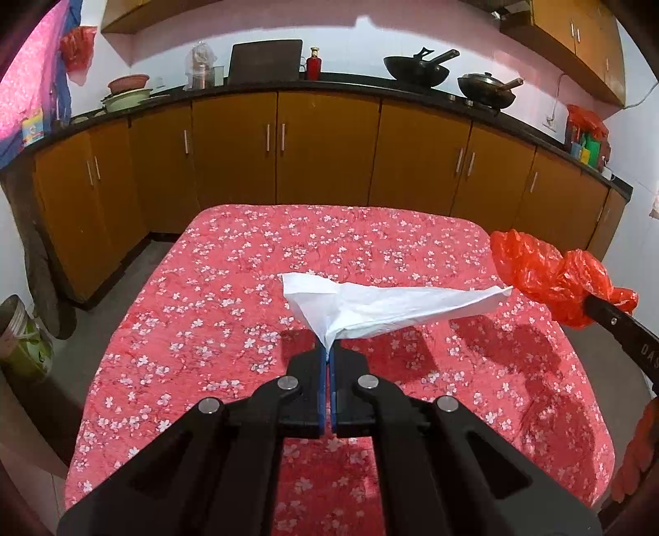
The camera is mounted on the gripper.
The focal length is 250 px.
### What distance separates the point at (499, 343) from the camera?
roughly 22.2 centimetres

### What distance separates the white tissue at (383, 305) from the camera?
roughly 12.9 centimetres

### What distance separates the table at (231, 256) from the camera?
roughly 31.5 centimetres

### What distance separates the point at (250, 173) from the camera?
roughly 96.2 centimetres

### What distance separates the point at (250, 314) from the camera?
roughly 24.0 centimetres

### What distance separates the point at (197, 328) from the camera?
roughly 21.7 centimetres

